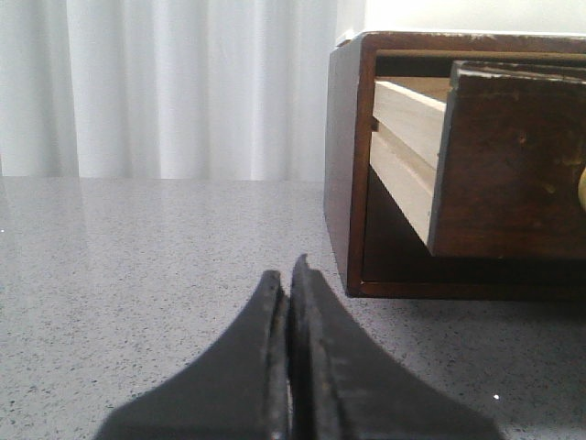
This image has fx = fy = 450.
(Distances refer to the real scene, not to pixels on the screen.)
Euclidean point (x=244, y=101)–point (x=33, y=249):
0.41 m.
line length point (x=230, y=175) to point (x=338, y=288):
0.46 m.
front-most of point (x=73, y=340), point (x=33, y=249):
Point (x=73, y=340).
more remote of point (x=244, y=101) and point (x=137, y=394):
Point (x=244, y=101).
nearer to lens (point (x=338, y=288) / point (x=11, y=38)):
Point (x=338, y=288).
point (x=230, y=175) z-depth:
0.81 m.
